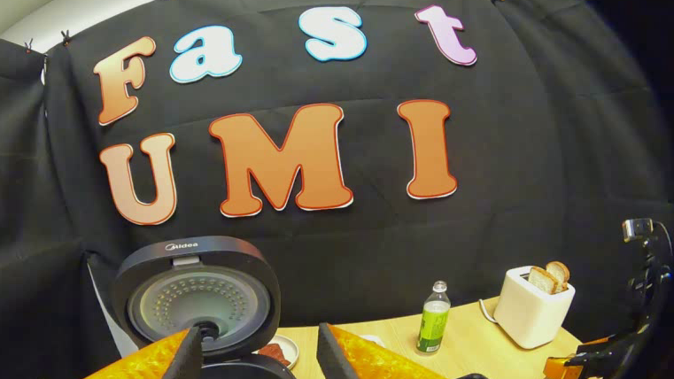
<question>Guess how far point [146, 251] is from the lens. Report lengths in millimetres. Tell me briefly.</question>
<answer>Point [146, 251] sits 269 mm from the camera.</answer>
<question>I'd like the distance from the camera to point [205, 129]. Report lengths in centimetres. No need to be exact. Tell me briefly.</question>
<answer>The depth of point [205, 129] is 73 cm.</answer>
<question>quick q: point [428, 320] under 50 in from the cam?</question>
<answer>yes</answer>
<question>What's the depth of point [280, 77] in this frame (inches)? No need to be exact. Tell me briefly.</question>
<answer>From the lens, point [280, 77] is about 29 in away.</answer>
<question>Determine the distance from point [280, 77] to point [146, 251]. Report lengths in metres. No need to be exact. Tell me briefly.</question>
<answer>The distance separating point [280, 77] and point [146, 251] is roughly 0.64 m.</answer>
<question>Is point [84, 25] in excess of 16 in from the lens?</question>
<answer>yes</answer>
